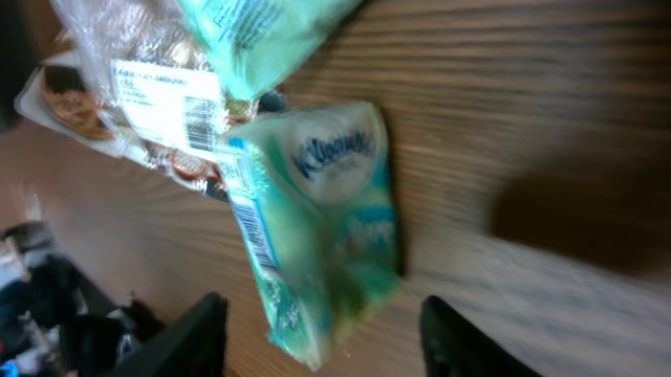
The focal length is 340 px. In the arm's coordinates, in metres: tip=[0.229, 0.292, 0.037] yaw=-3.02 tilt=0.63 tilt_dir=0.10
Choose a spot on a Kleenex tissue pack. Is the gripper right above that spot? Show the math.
Kleenex tissue pack: pixel (326, 226)
Where the gripper would land: (380, 264)
Error right in the picture ≈ -0.010 m
Error up in the picture ≈ 0.018 m
Picture right, in the arm's axes = (cos(yaw), sin(yaw)) = (cos(-3.02), sin(-3.02)) = (-0.993, -0.121)
Picture up, in the arm's axes = (-sin(yaw), cos(yaw)) = (0.121, -0.993)
Move = error right × picture right + error up × picture up = -0.010 × (-0.993, -0.121) + 0.018 × (0.121, -0.993) = (0.012, -0.017) m
Goal = tip + move = (0.229, 0.292) + (0.012, -0.017) = (0.241, 0.275) m
Distance to move = √(0.012² + (-0.017)²) = 0.021 m
Lined up (within 0.02 m)? 0.021 ≥ 0.02, so no
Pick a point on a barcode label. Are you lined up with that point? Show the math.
Barcode label: pixel (125, 94)
Where the gripper would land: (380, 264)
Error right in the picture ≈ -0.118 m
Error up in the picture ≈ 0.047 m
Picture right, in the arm's axes = (cos(yaw), sin(yaw)) = (cos(-3.02), sin(-3.02)) = (-0.993, -0.121)
Picture up, in the arm's axes = (-sin(yaw), cos(yaw)) = (0.121, -0.993)
Move = error right × picture right + error up × picture up = -0.118 × (-0.993, -0.121) + 0.047 × (0.121, -0.993) = (0.123, -0.032) m
Goal = tip + move = (0.229, 0.292) + (0.123, -0.032) = (0.352, 0.260) m
Distance to move = √(0.123² + (-0.032)²) = 0.127 m
Lined up (within 0.02 m)? 0.127 ≥ 0.02, so no
